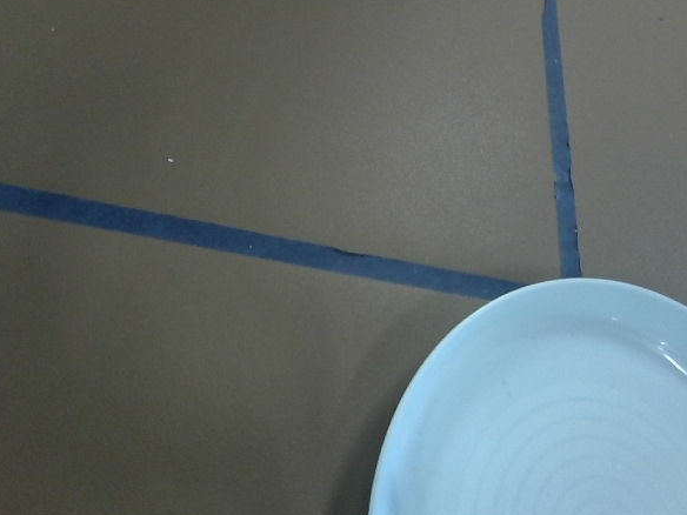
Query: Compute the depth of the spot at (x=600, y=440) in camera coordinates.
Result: 197 millimetres, roughly.
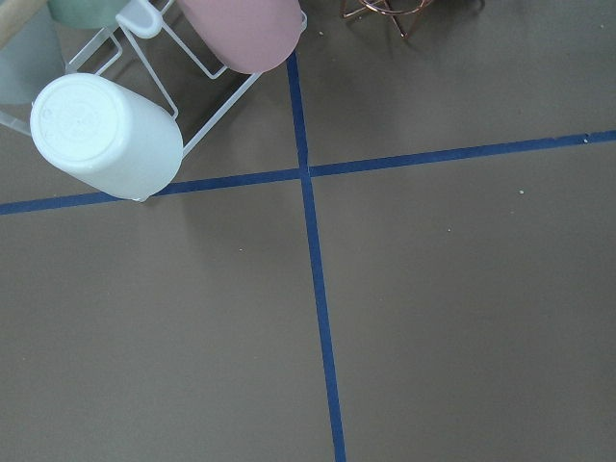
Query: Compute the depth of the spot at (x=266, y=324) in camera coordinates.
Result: 413 millimetres, roughly.
